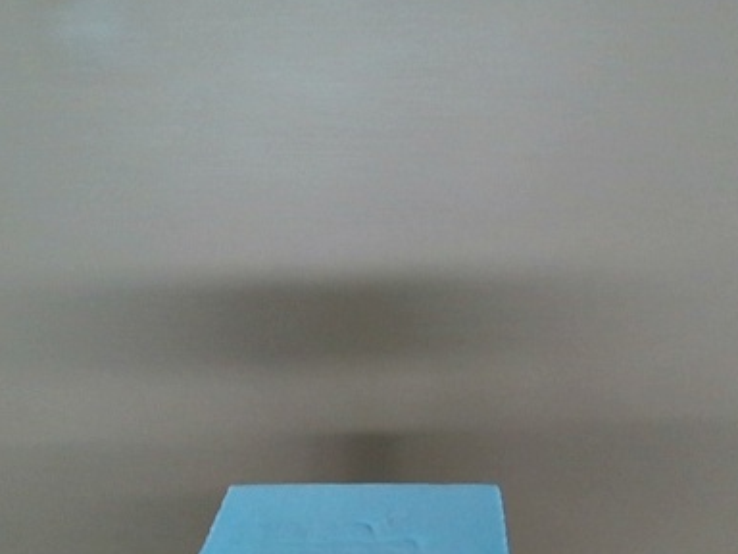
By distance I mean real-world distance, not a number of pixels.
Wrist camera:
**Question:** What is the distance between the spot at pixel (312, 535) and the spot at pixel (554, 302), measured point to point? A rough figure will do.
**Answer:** 13 centimeters.

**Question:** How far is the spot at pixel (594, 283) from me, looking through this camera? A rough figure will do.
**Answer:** 25 centimeters.

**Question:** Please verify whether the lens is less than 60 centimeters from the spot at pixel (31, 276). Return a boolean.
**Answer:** True

